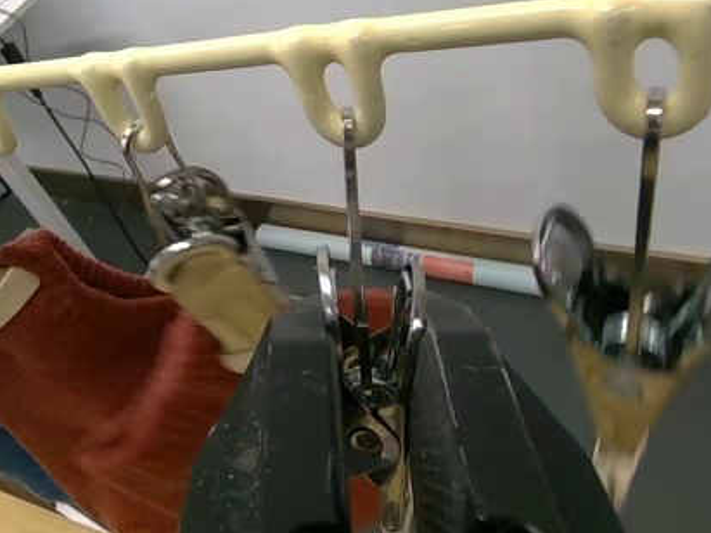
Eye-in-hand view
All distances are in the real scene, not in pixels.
### For the log: distance between the spot at pixel (303,409) and the spot at pixel (507,404)?
Roughly 21 mm.

### Quick one: depth of the spot at pixel (353,407)?
Close to 94 mm.

### closer to camera: the spot at pixel (597,47) or the spot at pixel (557,438)?
It looks like the spot at pixel (557,438) is nearer.

### How far away does the spot at pixel (507,404) sit from the point where this was shot?
72 mm, roughly.

### how far away is the spot at pixel (506,397) from the camera in this shot
I'd say 73 mm.

### What's the spatial distance between the spot at pixel (597,47) and the spot at pixel (506,447)?
They're about 71 mm apart.

